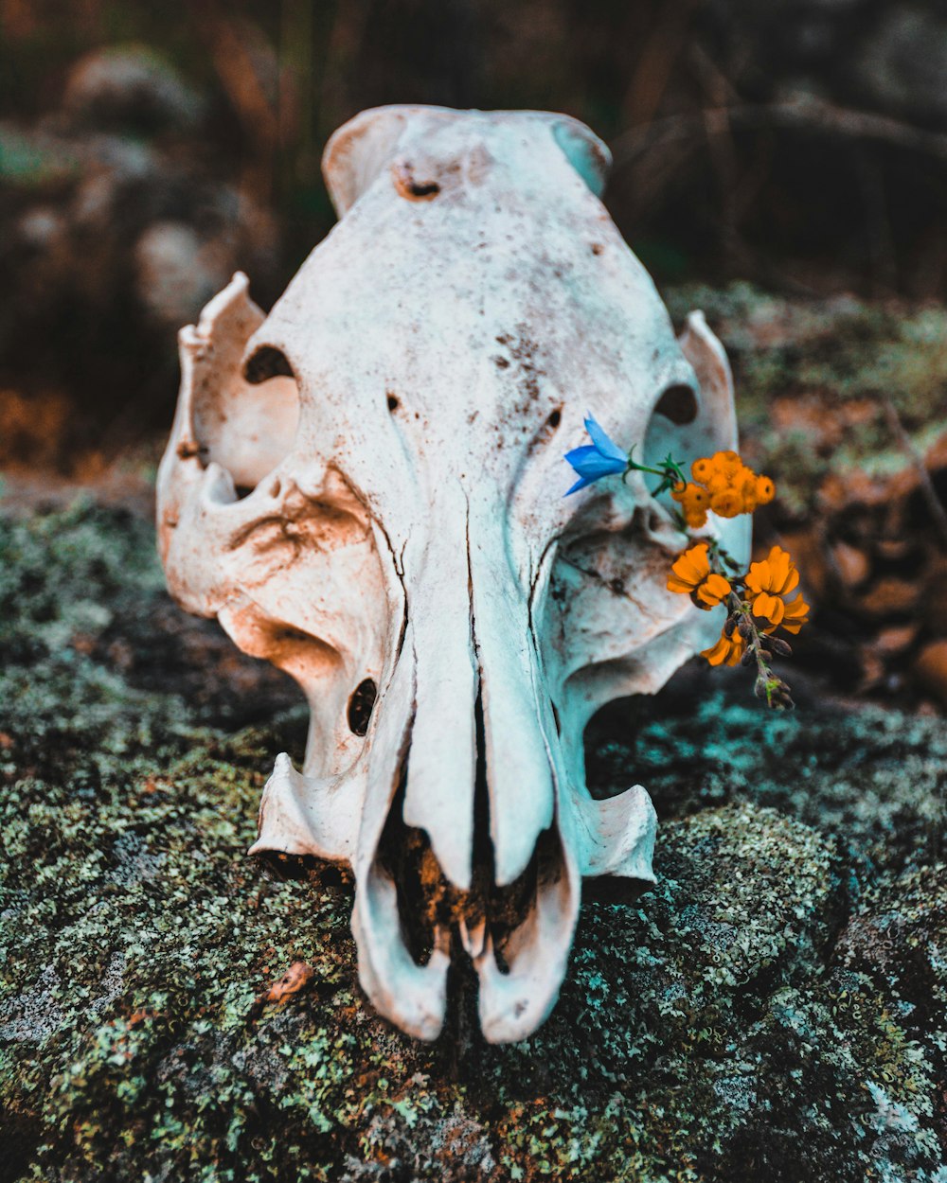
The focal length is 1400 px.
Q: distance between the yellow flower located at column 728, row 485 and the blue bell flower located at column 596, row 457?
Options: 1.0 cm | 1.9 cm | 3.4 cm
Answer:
3.4 cm
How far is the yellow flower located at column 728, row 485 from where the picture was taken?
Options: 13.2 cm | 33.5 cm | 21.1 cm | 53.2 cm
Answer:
33.5 cm
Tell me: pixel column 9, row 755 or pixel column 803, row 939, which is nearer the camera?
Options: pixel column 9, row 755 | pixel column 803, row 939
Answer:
pixel column 803, row 939
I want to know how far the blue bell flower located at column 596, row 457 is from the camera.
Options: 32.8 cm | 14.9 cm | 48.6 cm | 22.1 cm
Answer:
32.8 cm
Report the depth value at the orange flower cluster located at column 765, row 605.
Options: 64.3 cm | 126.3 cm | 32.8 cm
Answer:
32.8 cm
